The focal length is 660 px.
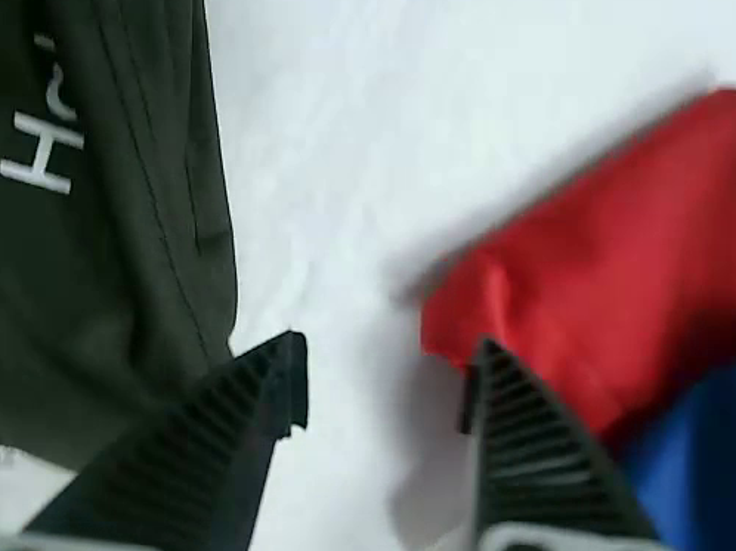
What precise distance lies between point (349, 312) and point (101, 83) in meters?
0.104

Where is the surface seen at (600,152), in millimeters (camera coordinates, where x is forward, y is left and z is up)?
(237, -82, 43)

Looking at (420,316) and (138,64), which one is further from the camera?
(420,316)

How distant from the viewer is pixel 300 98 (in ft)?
0.676

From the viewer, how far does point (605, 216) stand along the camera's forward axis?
216 mm

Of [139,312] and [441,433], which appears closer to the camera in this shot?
[139,312]

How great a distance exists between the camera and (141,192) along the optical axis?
0.622 feet

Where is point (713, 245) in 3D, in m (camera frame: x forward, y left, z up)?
(0.226, -0.115, 0.010)

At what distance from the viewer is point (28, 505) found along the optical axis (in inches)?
8.14

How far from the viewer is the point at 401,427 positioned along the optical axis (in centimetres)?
23.8

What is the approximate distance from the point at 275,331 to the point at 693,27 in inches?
7.08

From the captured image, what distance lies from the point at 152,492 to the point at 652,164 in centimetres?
19.2

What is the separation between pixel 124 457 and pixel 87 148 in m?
0.122

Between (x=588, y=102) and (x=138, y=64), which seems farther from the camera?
(x=588, y=102)

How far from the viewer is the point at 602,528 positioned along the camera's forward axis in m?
0.084

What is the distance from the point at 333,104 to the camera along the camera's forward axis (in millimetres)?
209

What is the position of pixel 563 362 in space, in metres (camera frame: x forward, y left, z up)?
(0.212, -0.061, -0.027)

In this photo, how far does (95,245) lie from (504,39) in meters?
0.146

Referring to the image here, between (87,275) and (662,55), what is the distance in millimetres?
206

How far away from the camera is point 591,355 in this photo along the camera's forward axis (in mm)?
213

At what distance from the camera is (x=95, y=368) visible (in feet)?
0.670
